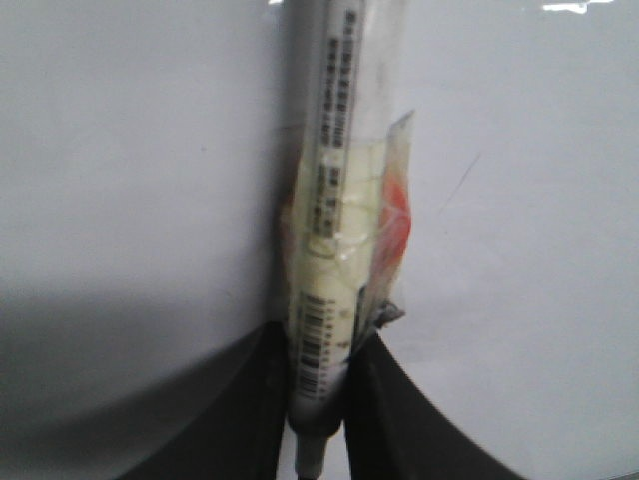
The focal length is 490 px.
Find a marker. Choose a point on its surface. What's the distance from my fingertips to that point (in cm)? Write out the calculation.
Where the fingertips would meet: at (318, 360), depth ≈ 11.6 cm
Marker: at (335, 210), depth ≈ 8.8 cm
Ahead = object depth - fingertip depth = 8.8 - 11.6 = -2.8 cm
Right of the fingertips ≈ 0.3 cm
Down from the fingertips ≈ -3.5 cm
Distance = sqrt(ahead^2 + right^2 + down^2) = sqrt((-2.8)^2 + 0.3^2 + (-3.5)^2) = 4.5 cm
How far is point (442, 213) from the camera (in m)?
0.12
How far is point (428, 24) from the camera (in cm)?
10.0
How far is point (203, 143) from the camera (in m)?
0.10
